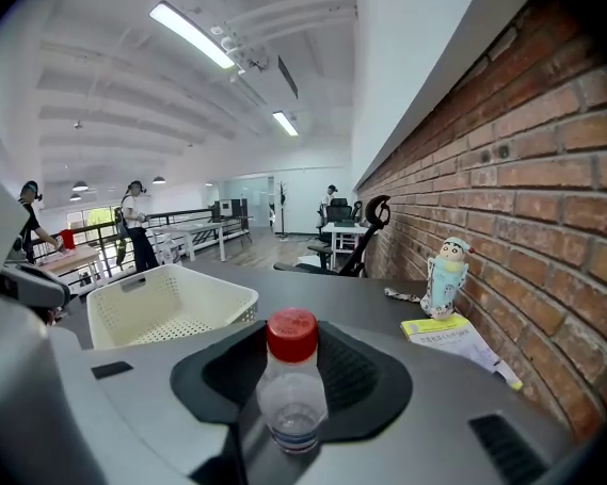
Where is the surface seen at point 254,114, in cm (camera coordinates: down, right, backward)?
(-344.4, -126.1, -352.1)

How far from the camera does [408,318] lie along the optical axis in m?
0.38

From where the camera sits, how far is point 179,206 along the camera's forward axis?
5386 mm

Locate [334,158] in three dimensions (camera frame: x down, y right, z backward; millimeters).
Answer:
(-2549, 960, -4537)

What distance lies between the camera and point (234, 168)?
5.21 meters

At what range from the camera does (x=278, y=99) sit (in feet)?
6.97

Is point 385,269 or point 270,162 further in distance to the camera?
point 270,162

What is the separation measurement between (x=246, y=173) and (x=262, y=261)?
146.97 inches

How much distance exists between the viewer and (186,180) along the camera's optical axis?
5228 mm

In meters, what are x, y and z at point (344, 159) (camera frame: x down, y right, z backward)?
(-2.491, 1.238, -4.478)

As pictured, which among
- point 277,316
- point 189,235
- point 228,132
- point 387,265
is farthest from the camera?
point 228,132

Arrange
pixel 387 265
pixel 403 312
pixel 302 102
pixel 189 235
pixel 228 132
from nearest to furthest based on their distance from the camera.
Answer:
pixel 403 312
pixel 387 265
pixel 189 235
pixel 302 102
pixel 228 132

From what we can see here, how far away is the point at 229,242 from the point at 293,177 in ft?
9.48

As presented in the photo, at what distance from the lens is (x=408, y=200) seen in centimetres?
87.7

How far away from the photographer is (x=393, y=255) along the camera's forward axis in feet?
3.74

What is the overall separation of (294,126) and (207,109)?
2.32 m

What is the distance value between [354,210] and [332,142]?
2.66 m

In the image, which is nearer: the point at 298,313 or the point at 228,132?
the point at 298,313

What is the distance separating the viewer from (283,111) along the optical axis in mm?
2758

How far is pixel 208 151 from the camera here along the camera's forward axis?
508.2cm

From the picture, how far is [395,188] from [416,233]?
520mm

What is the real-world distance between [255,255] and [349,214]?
2181 millimetres

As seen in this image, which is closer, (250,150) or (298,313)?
(298,313)
